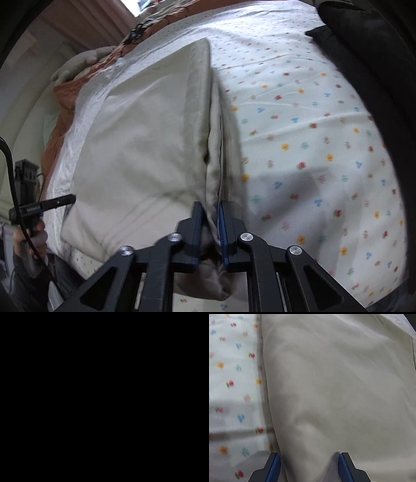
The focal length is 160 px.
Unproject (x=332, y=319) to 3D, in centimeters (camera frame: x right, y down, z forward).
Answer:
(2.6, -10.4, 18.5)

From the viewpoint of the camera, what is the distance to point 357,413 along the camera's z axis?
0.148 metres

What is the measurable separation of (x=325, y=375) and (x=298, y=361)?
2.8 cm

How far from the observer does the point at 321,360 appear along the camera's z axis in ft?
0.480

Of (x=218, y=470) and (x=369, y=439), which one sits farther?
(x=369, y=439)

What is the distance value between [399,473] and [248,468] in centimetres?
17.4

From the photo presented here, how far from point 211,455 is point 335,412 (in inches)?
4.50

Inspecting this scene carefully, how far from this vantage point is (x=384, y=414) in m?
0.174

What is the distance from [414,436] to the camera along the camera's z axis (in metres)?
0.205

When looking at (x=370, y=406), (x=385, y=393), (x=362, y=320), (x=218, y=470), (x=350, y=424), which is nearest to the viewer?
(x=218, y=470)

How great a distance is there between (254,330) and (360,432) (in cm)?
17.1

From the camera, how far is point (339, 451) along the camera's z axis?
4.72 inches

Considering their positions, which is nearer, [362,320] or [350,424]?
[350,424]

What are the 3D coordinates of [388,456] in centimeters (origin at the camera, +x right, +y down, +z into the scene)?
(8.8, 6.5, 15.7)

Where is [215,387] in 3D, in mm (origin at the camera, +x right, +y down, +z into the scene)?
(-93, -12, 130)

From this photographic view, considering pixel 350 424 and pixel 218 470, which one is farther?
pixel 350 424

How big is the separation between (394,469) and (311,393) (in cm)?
13.6

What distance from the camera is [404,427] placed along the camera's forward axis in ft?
0.640

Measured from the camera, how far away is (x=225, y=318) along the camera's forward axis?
16.6 centimetres

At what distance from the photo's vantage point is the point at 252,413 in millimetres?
138

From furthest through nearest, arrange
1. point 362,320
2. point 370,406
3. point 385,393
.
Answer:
point 362,320 > point 385,393 > point 370,406

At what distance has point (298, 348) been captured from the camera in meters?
0.136

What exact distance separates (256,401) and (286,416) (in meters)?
0.048
